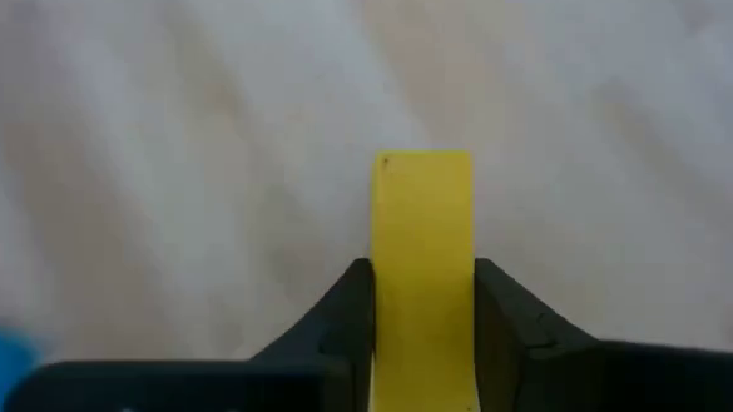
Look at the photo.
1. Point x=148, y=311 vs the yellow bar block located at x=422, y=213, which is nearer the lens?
The yellow bar block located at x=422, y=213.
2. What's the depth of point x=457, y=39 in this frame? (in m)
0.122 m.
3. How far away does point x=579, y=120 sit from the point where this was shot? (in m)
0.116 m.
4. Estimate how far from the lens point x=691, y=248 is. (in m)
0.108 m.
